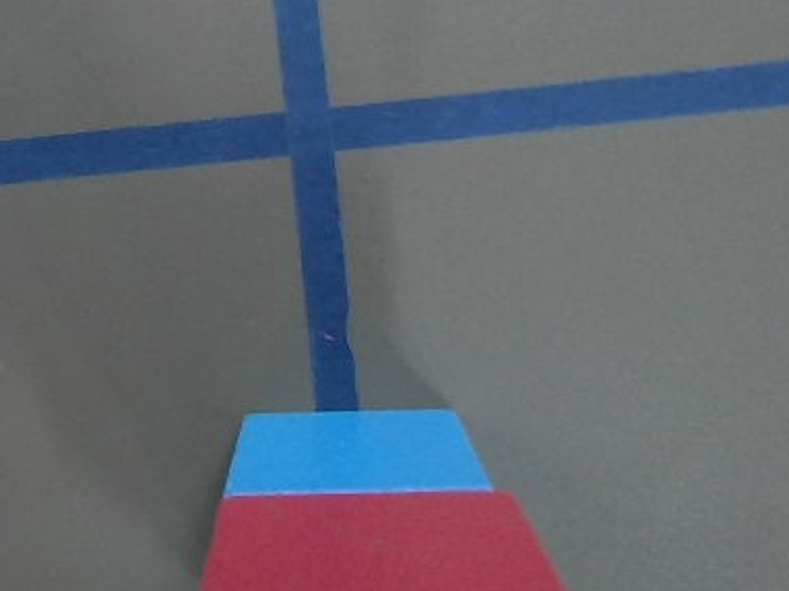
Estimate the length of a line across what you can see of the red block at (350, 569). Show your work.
True size ≈ 5.1 cm
Opposite edges: (205, 569), (552, 569)
Size in the image = 552 − 205 = 347 px
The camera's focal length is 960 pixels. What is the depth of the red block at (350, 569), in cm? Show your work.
Distance = focal length × true size / size in the image = 960 × 5.1 / 347 = 14.1 cm
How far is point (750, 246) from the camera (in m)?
0.219
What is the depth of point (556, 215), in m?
0.219
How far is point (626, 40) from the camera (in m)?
0.218
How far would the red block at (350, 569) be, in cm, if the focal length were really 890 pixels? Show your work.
Distance = focal length × true size / size in the image = 890 × 5.1 / 347 = 13.1 cm
